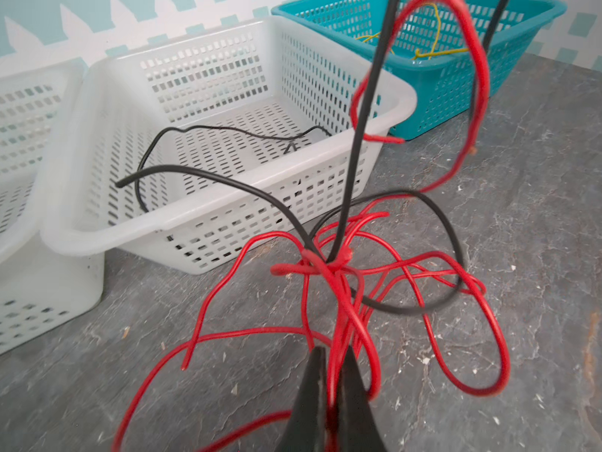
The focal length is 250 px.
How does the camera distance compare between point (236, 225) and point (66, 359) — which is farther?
point (66, 359)

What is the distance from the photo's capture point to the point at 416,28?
45.0 cm

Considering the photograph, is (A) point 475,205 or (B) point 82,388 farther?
(A) point 475,205

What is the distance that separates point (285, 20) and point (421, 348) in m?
0.428

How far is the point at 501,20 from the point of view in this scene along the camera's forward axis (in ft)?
1.074

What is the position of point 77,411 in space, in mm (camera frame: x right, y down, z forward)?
(-155, 122, 200)

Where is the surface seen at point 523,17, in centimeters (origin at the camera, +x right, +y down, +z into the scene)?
(30.3, -26.6, 30.6)

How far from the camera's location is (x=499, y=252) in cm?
20.9

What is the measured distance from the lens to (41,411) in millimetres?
205

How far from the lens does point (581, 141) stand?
272mm

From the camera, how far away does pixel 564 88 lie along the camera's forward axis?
1.125ft

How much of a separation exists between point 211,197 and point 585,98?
0.520 metres

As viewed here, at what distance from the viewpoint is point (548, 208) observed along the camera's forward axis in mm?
225

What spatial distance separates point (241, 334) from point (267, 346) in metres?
0.023

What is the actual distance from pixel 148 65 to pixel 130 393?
0.375 m

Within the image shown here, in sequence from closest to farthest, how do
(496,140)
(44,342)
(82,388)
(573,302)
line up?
(573,302) → (82,388) → (44,342) → (496,140)

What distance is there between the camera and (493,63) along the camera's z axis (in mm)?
278
